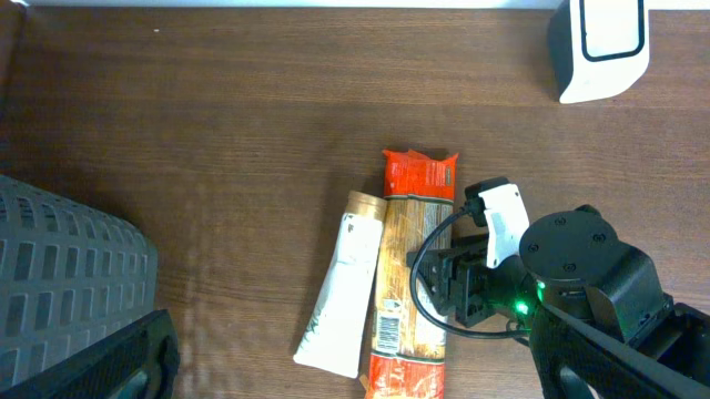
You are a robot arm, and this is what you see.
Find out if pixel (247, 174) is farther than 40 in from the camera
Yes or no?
No.
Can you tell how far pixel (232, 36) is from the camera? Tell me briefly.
Depth: 20.4 in.
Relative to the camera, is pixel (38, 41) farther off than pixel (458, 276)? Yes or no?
Yes.
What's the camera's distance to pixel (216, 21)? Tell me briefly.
20.6 in from the camera.
